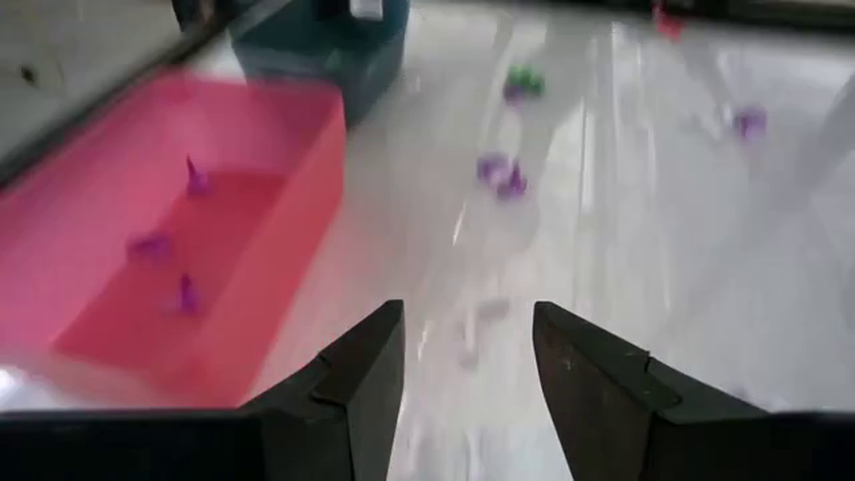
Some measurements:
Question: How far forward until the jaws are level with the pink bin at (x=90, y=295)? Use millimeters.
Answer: 112 millimeters

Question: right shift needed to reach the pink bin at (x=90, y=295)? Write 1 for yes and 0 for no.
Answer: 0

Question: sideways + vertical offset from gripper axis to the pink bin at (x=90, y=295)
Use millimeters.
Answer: 196 millimeters to the left; 50 millimeters down

